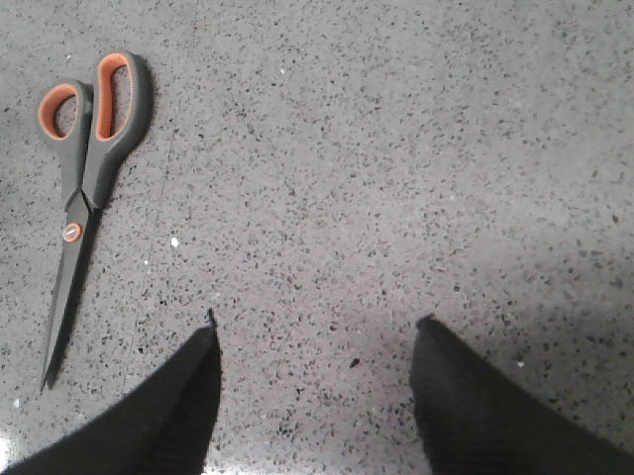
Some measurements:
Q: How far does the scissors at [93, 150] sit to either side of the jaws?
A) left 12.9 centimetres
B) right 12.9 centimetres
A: A) left 12.9 centimetres
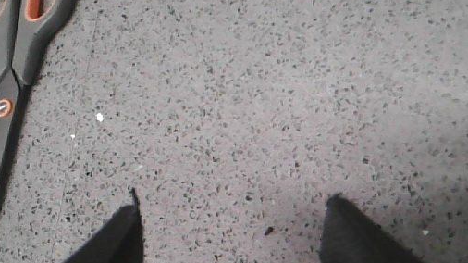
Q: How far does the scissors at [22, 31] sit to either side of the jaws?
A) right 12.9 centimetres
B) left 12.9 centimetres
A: B) left 12.9 centimetres
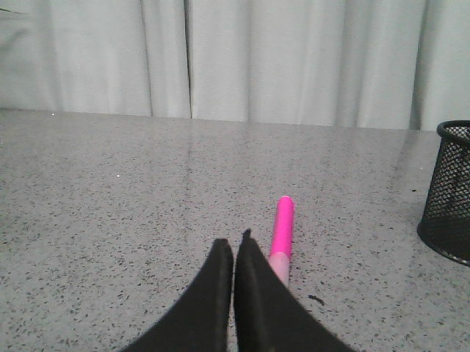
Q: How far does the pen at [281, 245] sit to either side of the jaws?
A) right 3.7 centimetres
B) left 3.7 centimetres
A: A) right 3.7 centimetres
